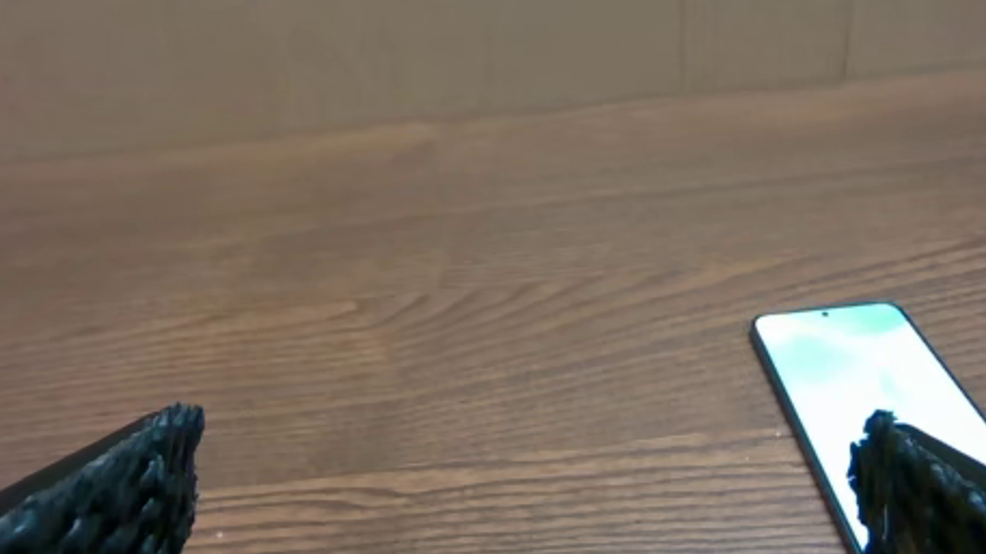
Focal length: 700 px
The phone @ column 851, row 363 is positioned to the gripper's right.
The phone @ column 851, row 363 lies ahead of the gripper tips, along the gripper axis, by 19.0 centimetres.
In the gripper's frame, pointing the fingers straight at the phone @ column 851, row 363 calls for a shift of 14.8 centimetres to the right and 13.8 centimetres down.
